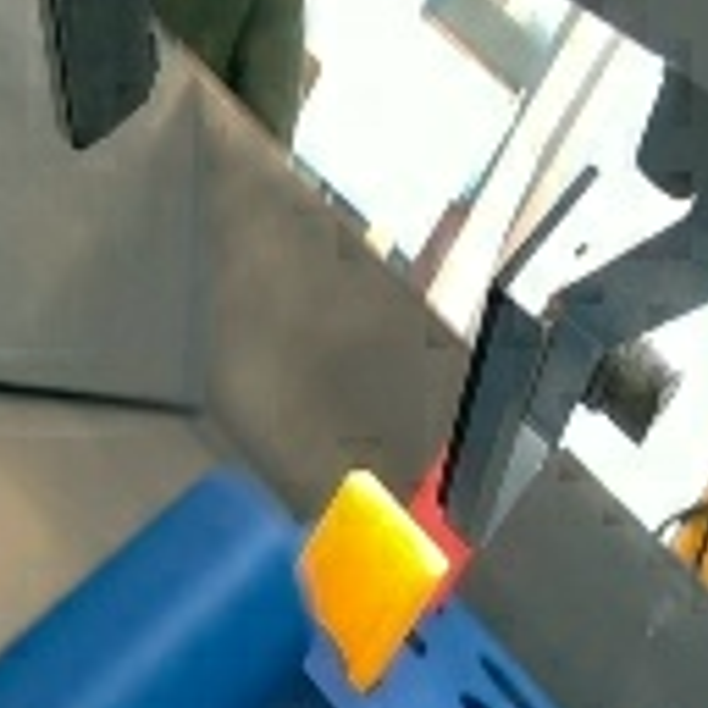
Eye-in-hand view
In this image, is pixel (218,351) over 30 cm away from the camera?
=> yes
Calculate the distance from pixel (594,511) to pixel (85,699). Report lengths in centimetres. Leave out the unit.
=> 46.5
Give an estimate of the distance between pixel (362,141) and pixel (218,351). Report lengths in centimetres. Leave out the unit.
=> 179.1
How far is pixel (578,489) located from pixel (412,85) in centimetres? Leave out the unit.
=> 188.3
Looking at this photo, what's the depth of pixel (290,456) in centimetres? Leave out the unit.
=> 60.9
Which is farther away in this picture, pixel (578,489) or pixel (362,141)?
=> pixel (362,141)
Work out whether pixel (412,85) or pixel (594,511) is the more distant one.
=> pixel (412,85)
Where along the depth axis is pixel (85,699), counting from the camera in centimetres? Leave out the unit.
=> 14.9
